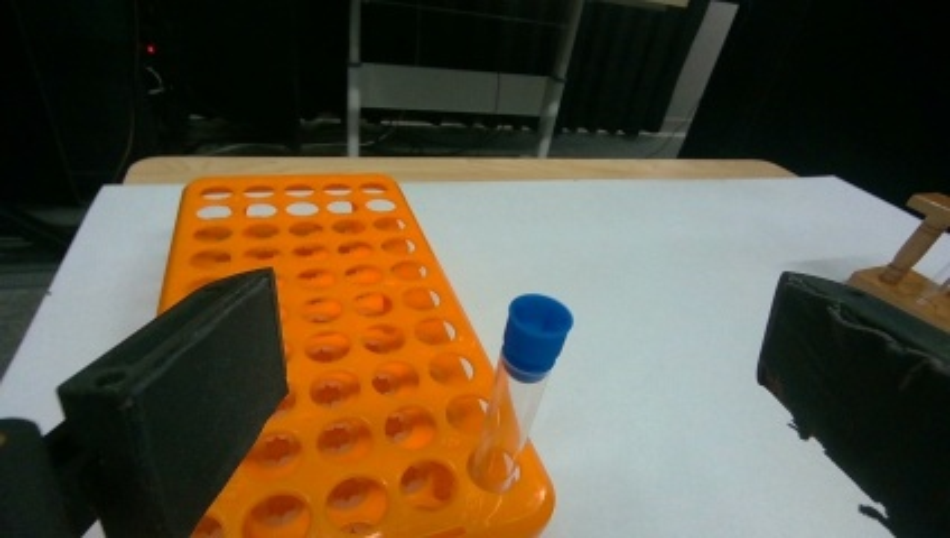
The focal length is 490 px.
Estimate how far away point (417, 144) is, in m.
2.08
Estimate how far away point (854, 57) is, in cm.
107.2
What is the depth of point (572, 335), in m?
0.30
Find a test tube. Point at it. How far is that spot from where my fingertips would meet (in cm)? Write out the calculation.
Where the fingertips would meet: at (516, 302), depth: about 11.4 cm
Test tube: at (538, 323), depth: about 12.3 cm
Forward = object depth - fingertip depth = 12.3 - 11.4 = 0.9 cm
Right of the fingertips: about 0.6 cm
Down from the fingertips: about 0.6 cm
Distance = sqrt(forward^2 + right^2 + down^2) = sqrt(0.9^2 + 0.6^2 + 0.6^2) = 1.2 cm
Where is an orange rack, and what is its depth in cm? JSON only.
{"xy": [350, 471], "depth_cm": 15.3}
